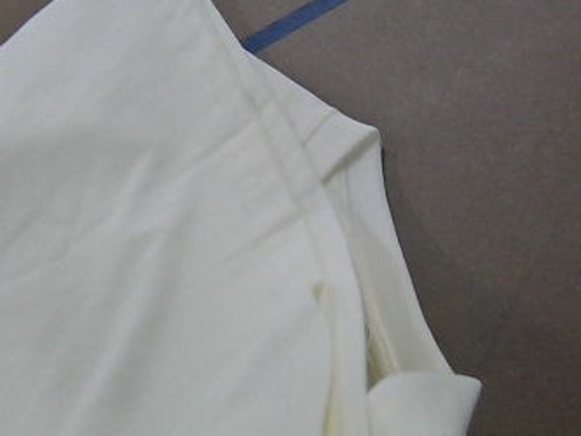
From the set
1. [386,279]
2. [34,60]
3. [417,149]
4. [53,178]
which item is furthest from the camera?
[34,60]

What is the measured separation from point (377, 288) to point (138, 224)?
10.6 centimetres

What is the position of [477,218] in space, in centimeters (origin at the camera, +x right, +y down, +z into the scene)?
(7.5, 0.0, 32.4)

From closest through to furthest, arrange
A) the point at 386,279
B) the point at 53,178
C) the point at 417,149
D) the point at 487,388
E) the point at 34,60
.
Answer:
1. the point at 487,388
2. the point at 386,279
3. the point at 417,149
4. the point at 53,178
5. the point at 34,60

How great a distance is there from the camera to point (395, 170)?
34.2cm

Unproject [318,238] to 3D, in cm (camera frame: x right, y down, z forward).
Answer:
(1.1, 0.8, 32.1)

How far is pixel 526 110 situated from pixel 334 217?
9.2cm

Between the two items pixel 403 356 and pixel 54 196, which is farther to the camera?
pixel 54 196

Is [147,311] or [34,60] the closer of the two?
[147,311]

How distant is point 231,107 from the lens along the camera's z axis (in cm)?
36.0

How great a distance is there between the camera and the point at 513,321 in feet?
0.997

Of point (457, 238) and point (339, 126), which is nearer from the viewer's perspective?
point (457, 238)

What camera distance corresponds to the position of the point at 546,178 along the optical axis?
0.322 metres

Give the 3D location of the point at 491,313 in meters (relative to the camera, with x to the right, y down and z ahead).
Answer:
(0.078, 0.037, 0.308)

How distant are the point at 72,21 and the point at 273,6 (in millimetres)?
104

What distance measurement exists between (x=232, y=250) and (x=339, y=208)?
0.047 metres

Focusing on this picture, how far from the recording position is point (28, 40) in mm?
421

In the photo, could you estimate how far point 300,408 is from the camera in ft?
0.947

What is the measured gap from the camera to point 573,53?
0.339 meters

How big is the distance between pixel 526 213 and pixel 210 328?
134 millimetres

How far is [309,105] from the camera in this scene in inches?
14.30

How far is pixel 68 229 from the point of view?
1.162ft

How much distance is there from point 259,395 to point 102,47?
19.4 cm
